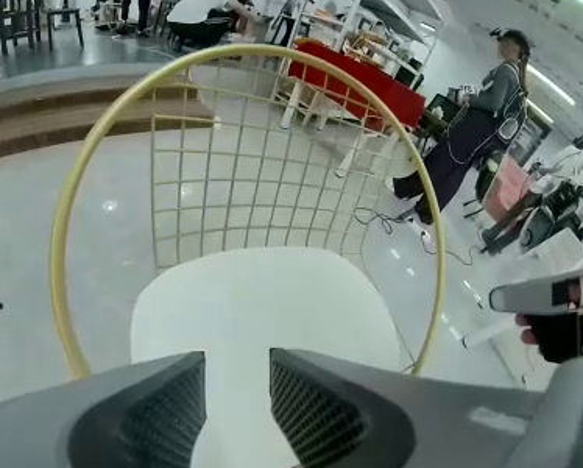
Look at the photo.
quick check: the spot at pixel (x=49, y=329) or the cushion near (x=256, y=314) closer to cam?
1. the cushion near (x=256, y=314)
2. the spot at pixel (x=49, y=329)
1. the cushion near (x=256, y=314)
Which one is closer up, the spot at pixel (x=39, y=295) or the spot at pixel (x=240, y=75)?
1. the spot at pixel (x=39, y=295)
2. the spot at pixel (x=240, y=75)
1. the spot at pixel (x=39, y=295)
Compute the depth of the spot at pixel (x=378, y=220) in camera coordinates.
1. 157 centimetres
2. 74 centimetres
1. 157 centimetres
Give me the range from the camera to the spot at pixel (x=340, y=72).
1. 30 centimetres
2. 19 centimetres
1. 30 centimetres
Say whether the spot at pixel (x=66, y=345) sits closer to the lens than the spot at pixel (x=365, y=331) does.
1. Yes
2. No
1. Yes
